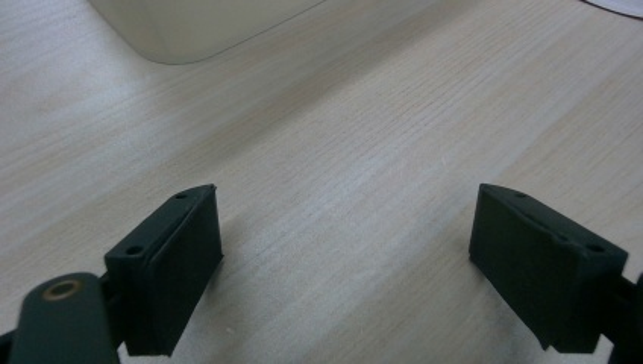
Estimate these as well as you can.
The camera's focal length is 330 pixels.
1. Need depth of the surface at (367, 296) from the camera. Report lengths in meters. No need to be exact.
Looks like 0.10 meters.
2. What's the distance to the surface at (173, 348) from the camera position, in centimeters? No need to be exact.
Maybe 7 centimeters.
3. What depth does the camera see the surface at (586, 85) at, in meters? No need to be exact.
Estimated at 0.15 meters.
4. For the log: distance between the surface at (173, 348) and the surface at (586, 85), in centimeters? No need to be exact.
Roughly 19 centimeters.
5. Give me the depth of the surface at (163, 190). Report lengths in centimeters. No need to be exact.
The surface at (163, 190) sits about 12 centimeters away.
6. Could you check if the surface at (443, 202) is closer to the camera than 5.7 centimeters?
no
